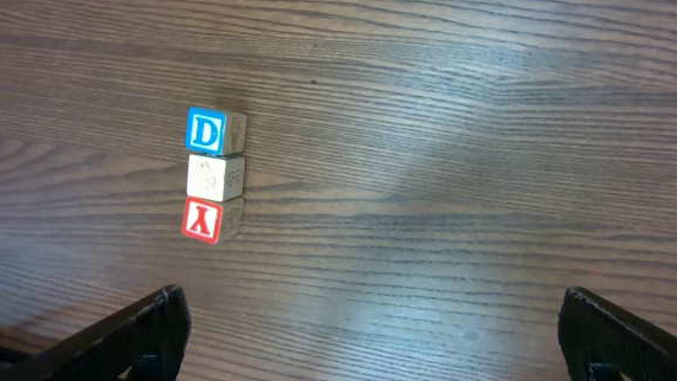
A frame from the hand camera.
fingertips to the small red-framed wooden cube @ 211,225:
0.216 meters
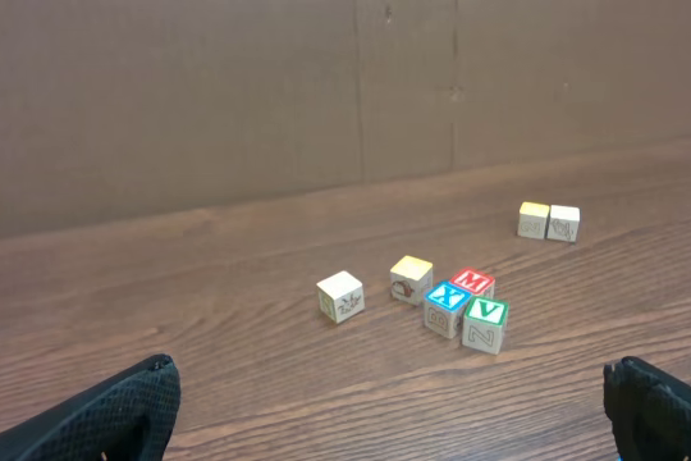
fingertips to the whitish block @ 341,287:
0.270 meters
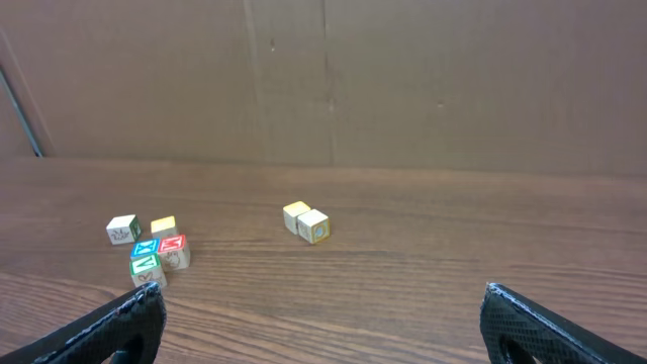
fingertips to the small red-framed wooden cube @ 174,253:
0.347 meters
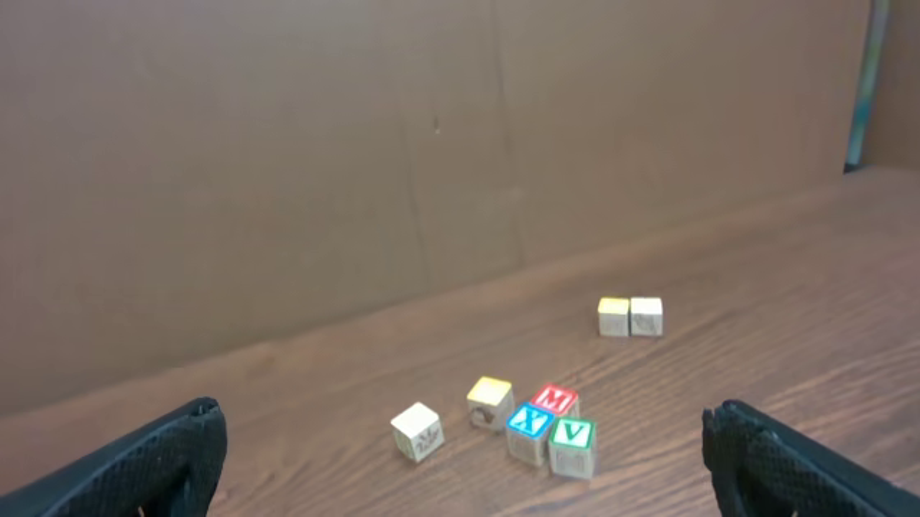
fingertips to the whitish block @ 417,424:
0.305 meters
